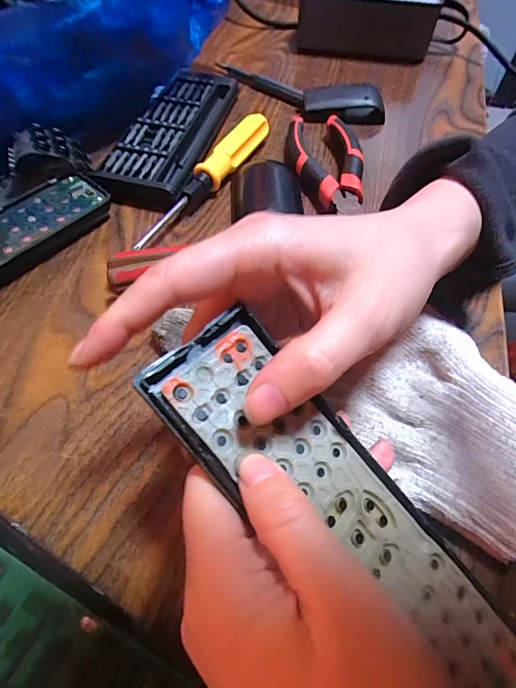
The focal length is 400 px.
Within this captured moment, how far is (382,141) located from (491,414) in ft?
0.80

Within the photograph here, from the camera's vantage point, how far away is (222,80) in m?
0.33

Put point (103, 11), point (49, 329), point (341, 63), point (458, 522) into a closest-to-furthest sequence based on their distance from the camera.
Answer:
point (458, 522)
point (49, 329)
point (103, 11)
point (341, 63)

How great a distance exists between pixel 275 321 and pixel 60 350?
0.405 ft

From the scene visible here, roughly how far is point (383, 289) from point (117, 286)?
0.15m

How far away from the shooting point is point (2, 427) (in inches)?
7.60

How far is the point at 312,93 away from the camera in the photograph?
33.1cm

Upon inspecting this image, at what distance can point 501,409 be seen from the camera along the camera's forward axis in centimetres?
18.9

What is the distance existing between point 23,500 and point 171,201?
195 mm

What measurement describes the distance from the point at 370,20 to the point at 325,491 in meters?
0.42

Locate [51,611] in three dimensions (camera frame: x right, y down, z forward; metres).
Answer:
(-0.074, 0.096, 0.142)

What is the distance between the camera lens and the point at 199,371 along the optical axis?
0.14 meters

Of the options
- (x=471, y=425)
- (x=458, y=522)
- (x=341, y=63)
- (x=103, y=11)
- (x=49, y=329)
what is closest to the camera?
(x=458, y=522)

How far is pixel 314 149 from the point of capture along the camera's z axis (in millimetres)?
315

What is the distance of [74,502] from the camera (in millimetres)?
177

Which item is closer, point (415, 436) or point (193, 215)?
point (415, 436)

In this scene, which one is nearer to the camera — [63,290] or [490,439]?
[490,439]

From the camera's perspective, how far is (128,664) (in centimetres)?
13.4

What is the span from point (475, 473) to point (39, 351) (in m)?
0.23

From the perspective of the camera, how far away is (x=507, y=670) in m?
0.14

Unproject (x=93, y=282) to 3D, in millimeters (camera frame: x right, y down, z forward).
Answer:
(-101, -38, 243)

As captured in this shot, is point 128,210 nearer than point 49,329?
No

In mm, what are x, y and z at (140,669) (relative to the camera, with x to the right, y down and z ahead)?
(-39, 109, 133)
